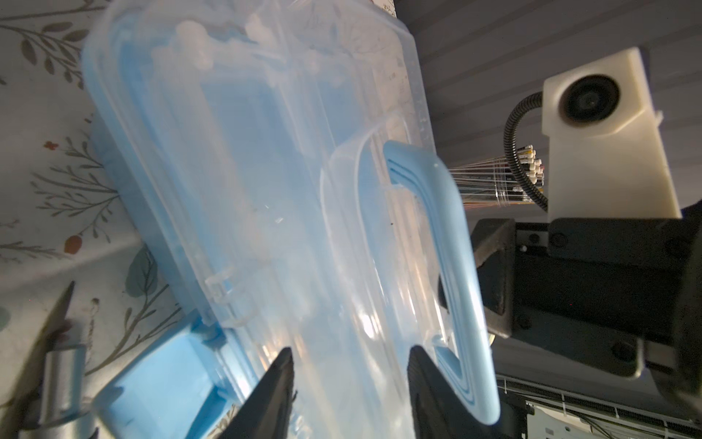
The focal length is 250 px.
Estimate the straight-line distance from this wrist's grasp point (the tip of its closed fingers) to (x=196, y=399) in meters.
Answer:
0.113

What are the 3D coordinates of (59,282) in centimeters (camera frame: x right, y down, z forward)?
(-13.7, 2.7, 11.5)

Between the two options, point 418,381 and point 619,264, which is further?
point 619,264

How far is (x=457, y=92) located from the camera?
0.504m

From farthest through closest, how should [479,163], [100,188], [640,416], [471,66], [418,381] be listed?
[640,416] → [471,66] → [479,163] → [100,188] → [418,381]

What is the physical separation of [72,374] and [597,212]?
0.262 metres

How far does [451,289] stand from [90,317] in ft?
0.571

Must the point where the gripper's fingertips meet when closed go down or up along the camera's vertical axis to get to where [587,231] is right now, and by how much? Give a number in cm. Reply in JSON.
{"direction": "up", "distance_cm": 4.5}

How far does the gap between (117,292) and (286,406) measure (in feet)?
0.379

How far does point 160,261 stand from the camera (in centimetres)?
14.4

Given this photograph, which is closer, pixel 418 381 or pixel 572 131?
pixel 418 381

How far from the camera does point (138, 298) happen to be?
0.137 metres

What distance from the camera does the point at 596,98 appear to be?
0.115m

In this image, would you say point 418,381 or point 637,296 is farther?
point 637,296

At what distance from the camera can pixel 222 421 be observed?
16.7cm

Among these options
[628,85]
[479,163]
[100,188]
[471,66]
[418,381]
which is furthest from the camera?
[471,66]

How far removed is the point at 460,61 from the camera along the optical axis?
484 millimetres

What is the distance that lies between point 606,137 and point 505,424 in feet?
1.186

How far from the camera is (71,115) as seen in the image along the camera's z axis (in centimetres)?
12.2

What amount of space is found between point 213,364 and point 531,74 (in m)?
0.586

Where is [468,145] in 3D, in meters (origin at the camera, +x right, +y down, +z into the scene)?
(0.248, -0.148, 0.523)

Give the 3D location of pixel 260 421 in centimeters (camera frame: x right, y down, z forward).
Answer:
(-2.3, 4.8, 6.2)

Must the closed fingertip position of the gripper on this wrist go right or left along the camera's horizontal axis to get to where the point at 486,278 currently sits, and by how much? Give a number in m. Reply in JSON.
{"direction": "right", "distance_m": 0.083}

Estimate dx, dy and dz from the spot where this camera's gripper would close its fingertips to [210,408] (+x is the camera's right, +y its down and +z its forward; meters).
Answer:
(-0.084, 0.055, 0.054)

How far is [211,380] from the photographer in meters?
0.151

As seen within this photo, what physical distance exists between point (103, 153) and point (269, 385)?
0.470ft

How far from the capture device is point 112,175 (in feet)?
0.430
